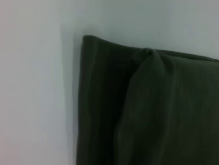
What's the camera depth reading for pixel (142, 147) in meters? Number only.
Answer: 0.201
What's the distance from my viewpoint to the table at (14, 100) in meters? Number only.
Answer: 0.161
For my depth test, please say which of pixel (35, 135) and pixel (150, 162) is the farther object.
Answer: pixel (150, 162)
